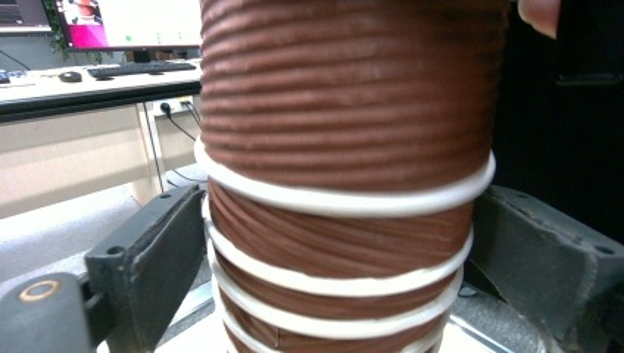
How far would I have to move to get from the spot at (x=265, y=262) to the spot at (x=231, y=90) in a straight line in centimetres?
~3.5cm

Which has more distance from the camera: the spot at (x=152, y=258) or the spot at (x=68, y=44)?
the spot at (x=68, y=44)

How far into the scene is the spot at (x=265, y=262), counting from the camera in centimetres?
~6.7cm

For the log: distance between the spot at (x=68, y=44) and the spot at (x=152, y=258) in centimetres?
~169.6cm

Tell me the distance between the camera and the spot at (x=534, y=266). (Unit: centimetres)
~7.3cm

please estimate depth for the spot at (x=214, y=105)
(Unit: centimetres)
~6.7cm

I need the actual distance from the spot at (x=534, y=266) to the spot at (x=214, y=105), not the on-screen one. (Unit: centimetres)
~8.0cm

